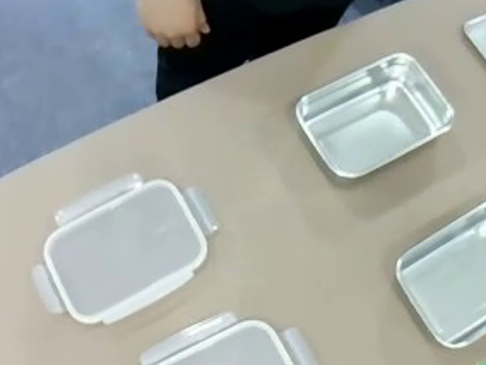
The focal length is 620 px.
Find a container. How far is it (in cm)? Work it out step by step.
Pixel: (375, 113)
Opposite edges: (313, 147), (434, 83)
Apparent span = sqrt((434 - 313)^2 + (147 - 83)^2) = 137 px
Actual span: about 18.2 cm
Depth = focal length * actual span / apparent span = 620 * 18.2 / 137 = 82.4 cm
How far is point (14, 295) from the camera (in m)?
0.712
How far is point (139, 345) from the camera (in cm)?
70.3
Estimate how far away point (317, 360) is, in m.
0.709
